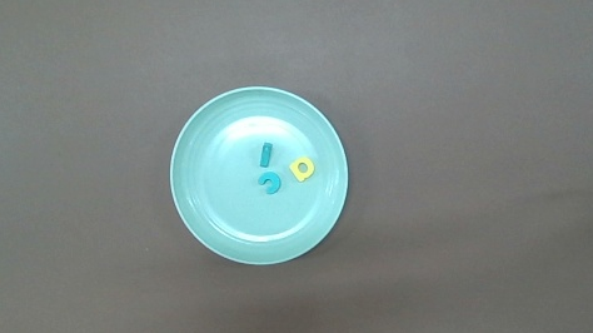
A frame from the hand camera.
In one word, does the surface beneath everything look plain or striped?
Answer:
Plain
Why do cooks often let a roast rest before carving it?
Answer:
Resting helps the meat hold on to its juices when it is cut.
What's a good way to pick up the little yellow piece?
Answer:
Pinch it gently by its edges.
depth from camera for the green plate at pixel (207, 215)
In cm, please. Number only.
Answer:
55.9
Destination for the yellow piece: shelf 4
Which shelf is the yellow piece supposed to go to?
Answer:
The yellow piece should go to shelf 4.
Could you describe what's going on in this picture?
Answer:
A round, pale blue-green plate sits on a plain grey-brown surface. On it are three small pieces: a teal stick-like one, a teal curved one and a yellow one with a hole in it.
